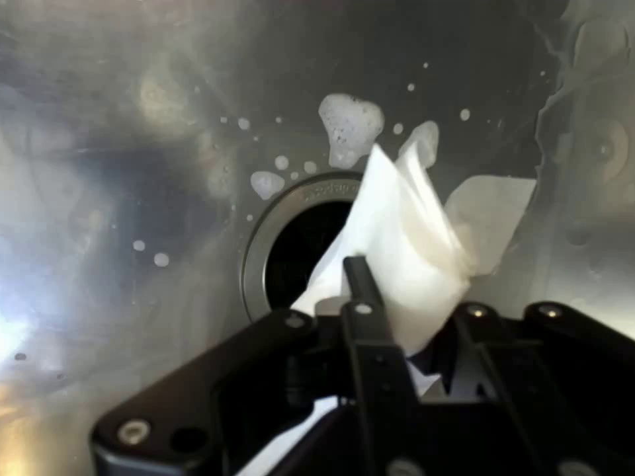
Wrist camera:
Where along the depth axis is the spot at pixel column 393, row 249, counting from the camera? The depth of the spot at pixel column 393, row 249 is 144 millimetres.
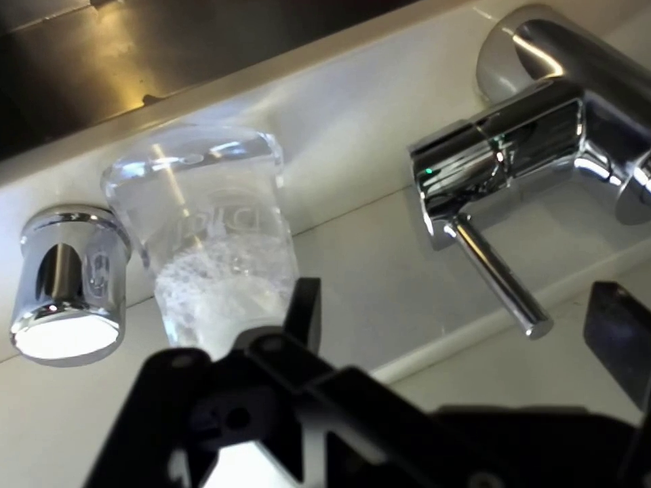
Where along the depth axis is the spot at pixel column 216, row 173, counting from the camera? The depth of the spot at pixel column 216, row 173 is 220 millimetres.
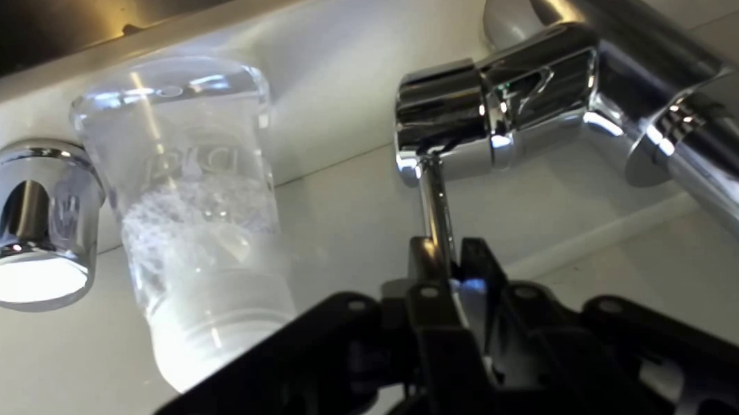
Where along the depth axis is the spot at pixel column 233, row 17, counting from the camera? The depth of the spot at pixel column 233, row 17 is 216 millimetres.
